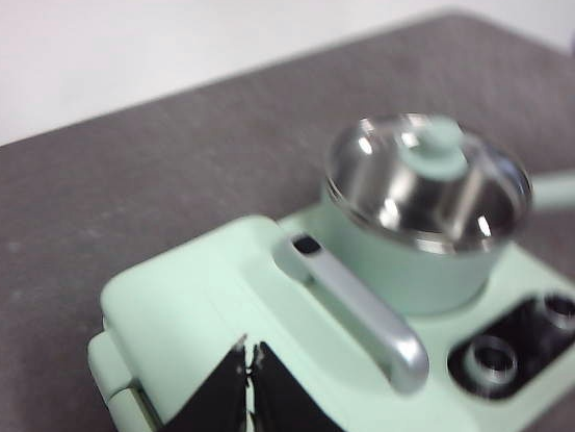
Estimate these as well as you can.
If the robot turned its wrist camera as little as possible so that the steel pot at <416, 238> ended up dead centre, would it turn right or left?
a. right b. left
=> a
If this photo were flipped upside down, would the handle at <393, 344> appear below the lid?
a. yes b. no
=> b
